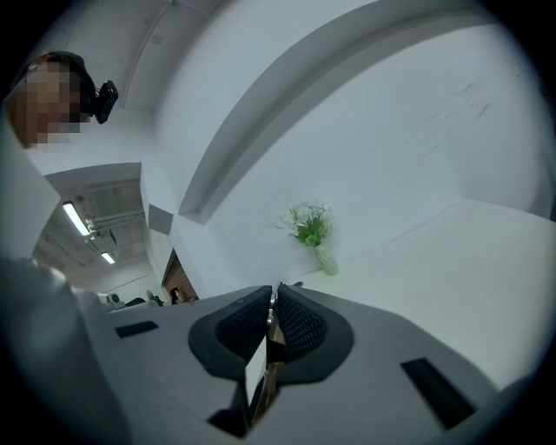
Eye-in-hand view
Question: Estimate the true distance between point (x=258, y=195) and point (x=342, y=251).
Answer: 45.2 cm.

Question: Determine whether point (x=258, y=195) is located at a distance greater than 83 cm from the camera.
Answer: No.

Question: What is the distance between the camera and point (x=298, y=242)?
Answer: 57.2 cm.

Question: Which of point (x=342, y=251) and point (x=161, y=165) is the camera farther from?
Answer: Point (x=161, y=165).

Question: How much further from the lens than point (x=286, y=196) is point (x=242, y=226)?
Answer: 17.8 cm.

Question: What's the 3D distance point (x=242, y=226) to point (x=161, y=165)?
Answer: 102.9 cm.

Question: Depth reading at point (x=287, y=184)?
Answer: 53.7 cm.

